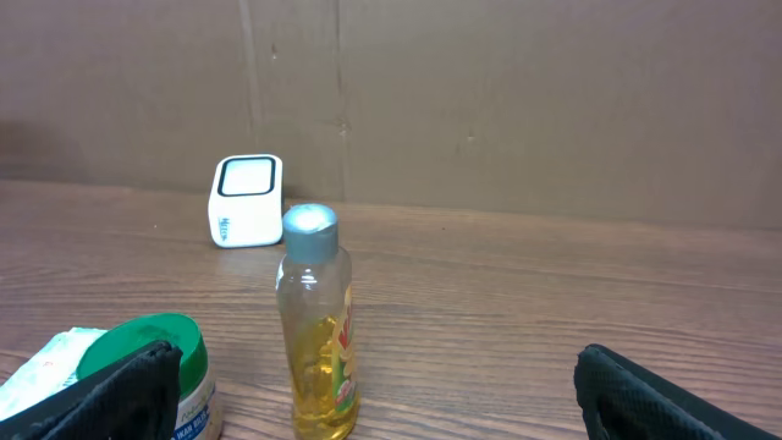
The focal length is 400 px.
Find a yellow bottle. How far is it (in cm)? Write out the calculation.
Pixel: (313, 274)
Opposite edges: (282, 324), (350, 320)
Apparent span = √((350 - 282)² + (324 - 320)²) = 68 px
Actual span ≈ 4.1 cm
Depth = focal length × actual span / apparent span = 400 × 4.1 / 68 = 24.1 cm
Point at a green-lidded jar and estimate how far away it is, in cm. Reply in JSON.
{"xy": [172, 328], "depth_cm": 25.3}
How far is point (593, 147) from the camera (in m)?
0.56
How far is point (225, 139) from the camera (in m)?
0.65
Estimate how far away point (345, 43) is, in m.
0.56
